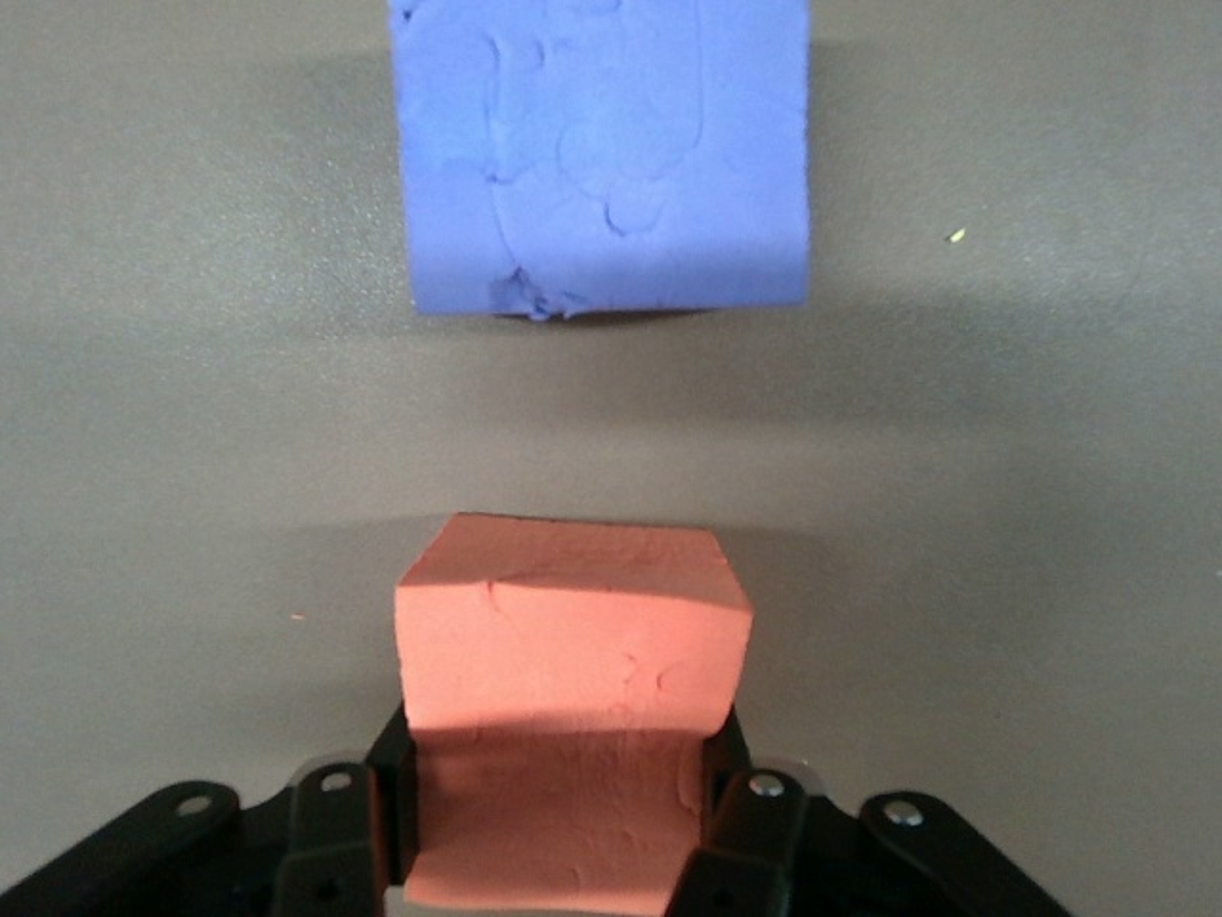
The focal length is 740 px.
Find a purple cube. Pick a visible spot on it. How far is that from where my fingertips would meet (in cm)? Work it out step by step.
Where the fingertips would meet: pixel (570, 746), depth: about 16.4 cm
Purple cube: pixel (602, 155), depth: about 11.3 cm
Ahead = object depth - fingertip depth = 11.3 - 16.4 = -5.1 cm
Right of the fingertips: about 0.8 cm
Down from the fingertips: about -11.0 cm
Total distance = sqrt(ahead^2 + right^2 + down^2) = sqrt((-5.1)^2 + 0.8^2 + (-11.0)^2) = 12.2 cm
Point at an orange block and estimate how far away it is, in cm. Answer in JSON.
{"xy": [569, 652], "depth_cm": 12.5}
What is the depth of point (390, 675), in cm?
19.0
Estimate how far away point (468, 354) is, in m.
0.173
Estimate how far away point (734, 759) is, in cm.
12.7
